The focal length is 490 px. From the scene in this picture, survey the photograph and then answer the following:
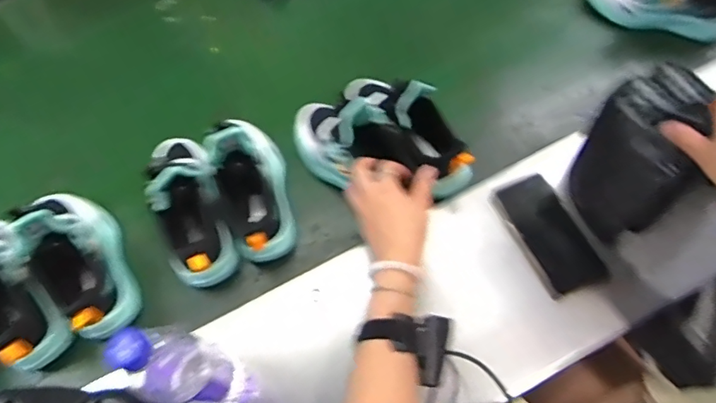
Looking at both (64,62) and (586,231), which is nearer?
(586,231)

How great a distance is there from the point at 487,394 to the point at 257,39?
2.588 feet

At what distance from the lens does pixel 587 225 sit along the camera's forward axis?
638 millimetres

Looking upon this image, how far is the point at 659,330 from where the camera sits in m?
1.03

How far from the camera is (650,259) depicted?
1.982ft

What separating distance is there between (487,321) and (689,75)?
399 millimetres

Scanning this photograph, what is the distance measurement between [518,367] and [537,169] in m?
0.27

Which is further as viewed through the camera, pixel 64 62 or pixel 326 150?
pixel 64 62

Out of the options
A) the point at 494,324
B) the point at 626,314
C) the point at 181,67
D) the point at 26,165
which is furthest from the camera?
the point at 181,67

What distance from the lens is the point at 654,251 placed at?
1.971 feet

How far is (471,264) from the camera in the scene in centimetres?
67.9

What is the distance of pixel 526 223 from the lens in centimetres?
64.2

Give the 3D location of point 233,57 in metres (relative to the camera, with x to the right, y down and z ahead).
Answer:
(-0.256, -0.295, 1.012)

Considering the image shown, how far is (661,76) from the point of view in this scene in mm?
587

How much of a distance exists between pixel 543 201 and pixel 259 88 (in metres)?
0.64

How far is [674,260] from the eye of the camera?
58.8 cm

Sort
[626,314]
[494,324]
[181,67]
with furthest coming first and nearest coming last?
1. [181,67]
2. [494,324]
3. [626,314]

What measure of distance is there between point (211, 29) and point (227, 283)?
579mm

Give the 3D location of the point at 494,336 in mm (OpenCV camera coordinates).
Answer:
(183, 180, 651)

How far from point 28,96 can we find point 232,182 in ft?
1.82

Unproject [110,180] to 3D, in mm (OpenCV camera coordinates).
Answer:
(-483, -40, 966)

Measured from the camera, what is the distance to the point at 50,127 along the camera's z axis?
0.93 m
